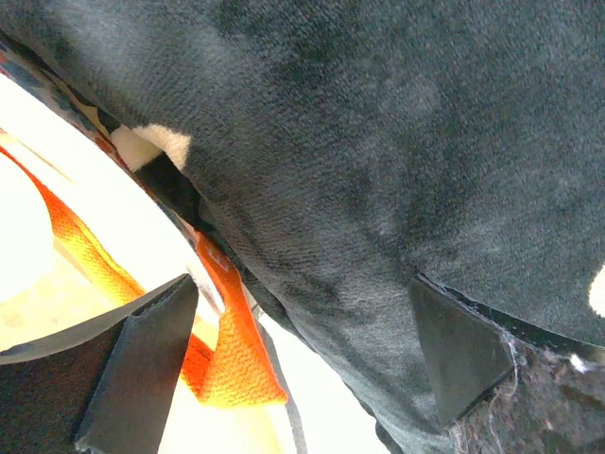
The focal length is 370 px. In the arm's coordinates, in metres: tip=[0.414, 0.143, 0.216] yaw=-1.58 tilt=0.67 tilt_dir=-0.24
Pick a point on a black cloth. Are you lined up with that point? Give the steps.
Black cloth: at (397, 143)
Going straight down, the gripper lands at: (295, 260)
Error right in the image ≈ 0.028 m
Error up in the image ≈ 0.052 m
Image right, in the arm's axes = (cos(yaw), sin(yaw)) = (cos(-1.58), sin(-1.58)) = (-0.009, -1.000)
Image up, in the arm's axes = (-sin(yaw), cos(yaw)) = (1.000, -0.009)
Move = error right * image right + error up * image up = 0.028 * (-0.009, -1.000) + 0.052 * (1.000, -0.009) = (0.052, -0.028) m
New position = tip + move = (0.414, 0.143) + (0.052, -0.028) = (0.466, 0.115) m
Length of the move = sqrt(0.052^2 + (-0.028)^2) = 0.059 m
Lined up (within 0.02 m)? 0.059 >= 0.02, so no
